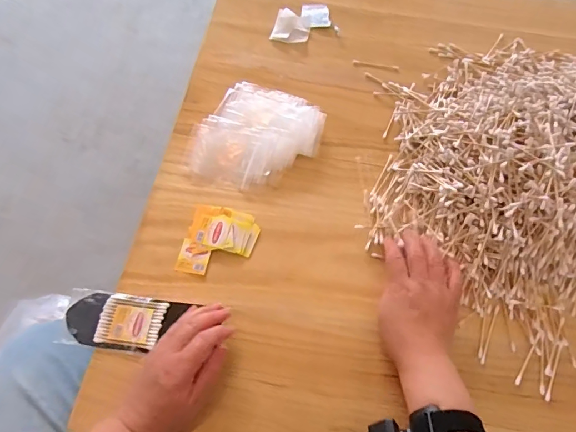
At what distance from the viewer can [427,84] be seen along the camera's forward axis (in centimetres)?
62.4

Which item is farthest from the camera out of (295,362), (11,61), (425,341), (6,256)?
(11,61)

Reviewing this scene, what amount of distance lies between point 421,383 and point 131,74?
46.01 inches

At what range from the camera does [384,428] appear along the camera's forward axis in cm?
41.8

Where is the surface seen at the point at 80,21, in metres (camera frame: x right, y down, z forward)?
(-0.736, -0.692, 1.501)

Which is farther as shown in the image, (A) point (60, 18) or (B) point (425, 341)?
(A) point (60, 18)

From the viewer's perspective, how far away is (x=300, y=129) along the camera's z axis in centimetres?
56.6

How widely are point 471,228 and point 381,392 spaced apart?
0.719ft

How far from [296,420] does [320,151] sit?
33.6cm

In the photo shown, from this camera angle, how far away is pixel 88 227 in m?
0.985

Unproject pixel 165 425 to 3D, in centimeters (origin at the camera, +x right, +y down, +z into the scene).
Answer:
(-11.4, 19.5, 40.1)

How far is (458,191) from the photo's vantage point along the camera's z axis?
0.496 m

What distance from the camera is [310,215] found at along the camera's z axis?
550mm

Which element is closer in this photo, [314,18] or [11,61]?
[314,18]

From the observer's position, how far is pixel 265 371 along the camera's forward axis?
0.473 meters

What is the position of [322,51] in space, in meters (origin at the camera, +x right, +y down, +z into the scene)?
(0.056, -0.261, 0.655)

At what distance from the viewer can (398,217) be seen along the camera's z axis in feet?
1.756

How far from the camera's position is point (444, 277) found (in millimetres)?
481

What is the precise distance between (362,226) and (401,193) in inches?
2.74

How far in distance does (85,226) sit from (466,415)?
0.877 metres

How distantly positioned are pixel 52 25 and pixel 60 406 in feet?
4.677

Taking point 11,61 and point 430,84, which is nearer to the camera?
point 430,84

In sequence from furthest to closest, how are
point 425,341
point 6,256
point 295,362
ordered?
point 6,256 > point 295,362 > point 425,341
